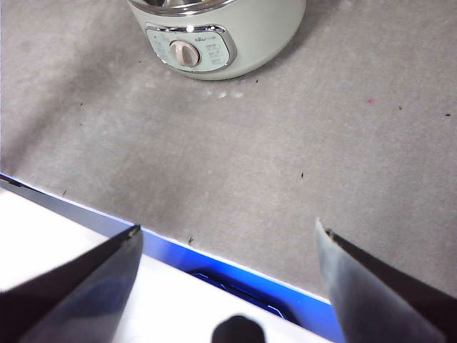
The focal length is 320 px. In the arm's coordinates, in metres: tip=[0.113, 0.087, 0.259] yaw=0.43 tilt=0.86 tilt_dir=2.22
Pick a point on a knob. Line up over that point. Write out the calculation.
Knob: at (186, 53)
Going straight down, the gripper lands at: (285, 293)
Error right in the picture ≈ -0.101 m
Error up in the picture ≈ 0.281 m
Picture right, in the arm's axes = (cos(yaw), sin(yaw)) = (cos(0.43), sin(0.43)) = (0.909, 0.417)
Picture up, in the arm's axes = (-sin(yaw), cos(yaw)) = (-0.417, 0.909)
Move = error right × picture right + error up × picture up = -0.101 × (0.909, 0.417) + 0.281 × (-0.417, 0.909) = (-0.209, 0.213) m
Target = tip + move = (0.113, 0.087) + (-0.209, 0.213) = (-0.096, 0.300) m
Length of the move = √((-0.209)² + 0.213²) = 0.298 m
Lined up to begin with (within 0.02 m)? 0.298 ≥ 0.02, so no
